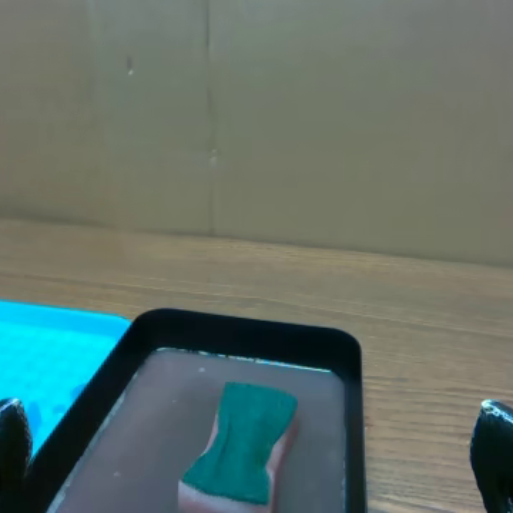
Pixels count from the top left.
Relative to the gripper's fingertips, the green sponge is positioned 0.013 m to the left, 0.154 m down and 0.116 m forward.
